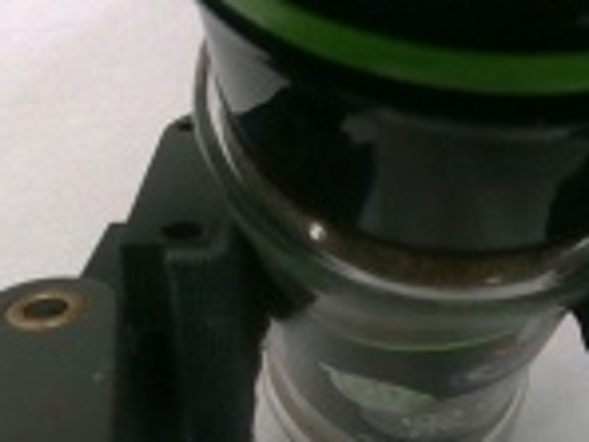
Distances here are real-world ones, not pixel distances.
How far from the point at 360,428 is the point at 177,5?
10.9cm

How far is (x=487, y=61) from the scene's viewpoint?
38mm

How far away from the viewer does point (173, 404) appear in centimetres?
7.0

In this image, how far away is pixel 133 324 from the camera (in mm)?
68

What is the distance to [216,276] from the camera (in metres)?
0.07

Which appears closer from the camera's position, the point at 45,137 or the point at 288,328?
the point at 288,328

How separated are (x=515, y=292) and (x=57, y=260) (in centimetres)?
10.9

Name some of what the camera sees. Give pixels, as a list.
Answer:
- small glass jar [423, 232]

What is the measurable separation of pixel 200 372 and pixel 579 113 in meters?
0.04

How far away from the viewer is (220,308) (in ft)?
0.22

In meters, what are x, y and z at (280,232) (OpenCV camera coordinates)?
(-0.001, 0.001, 0.063)

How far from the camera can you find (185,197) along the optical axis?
74mm

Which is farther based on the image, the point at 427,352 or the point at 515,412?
the point at 515,412

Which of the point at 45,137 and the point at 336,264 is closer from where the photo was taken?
the point at 336,264

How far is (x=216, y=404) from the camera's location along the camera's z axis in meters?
0.07

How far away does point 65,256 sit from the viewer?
153 mm

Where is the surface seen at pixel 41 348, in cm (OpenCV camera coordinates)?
(-1.6, 0.8, 5.7)

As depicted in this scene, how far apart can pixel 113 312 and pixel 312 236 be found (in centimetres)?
1.5
